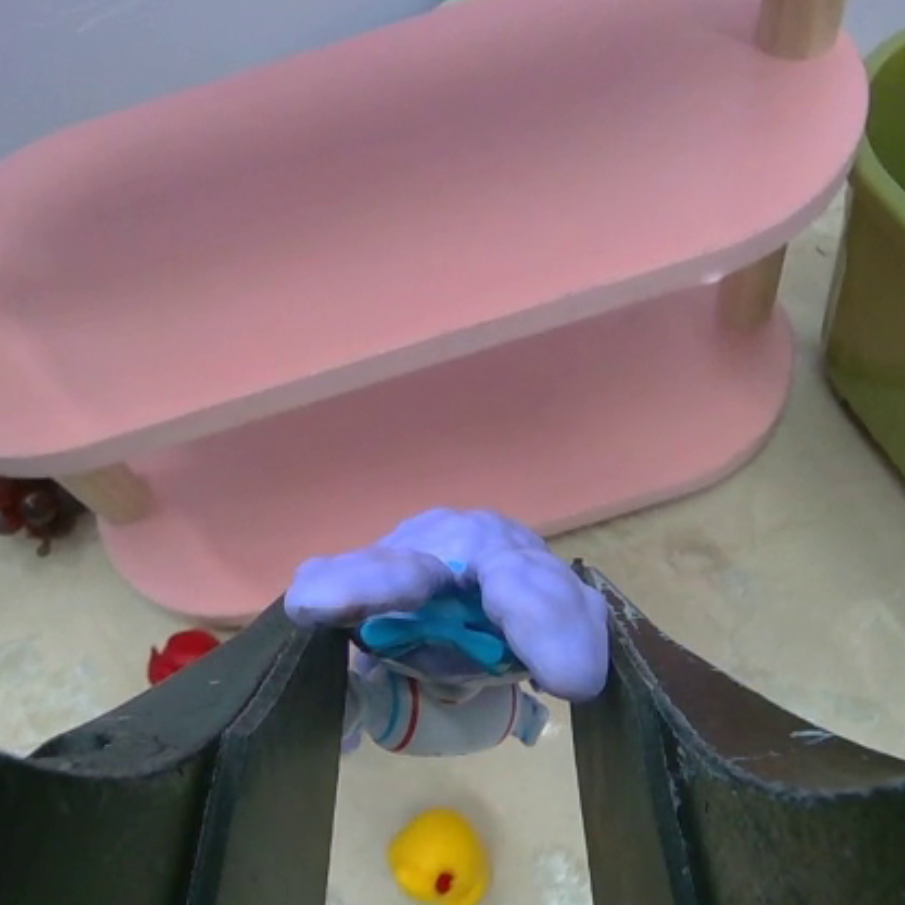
The yellow toy near (437, 856): how wide?
a: 1.6 cm
b: 4.3 cm
c: 1.0 cm
d: 2.7 cm
b: 4.3 cm
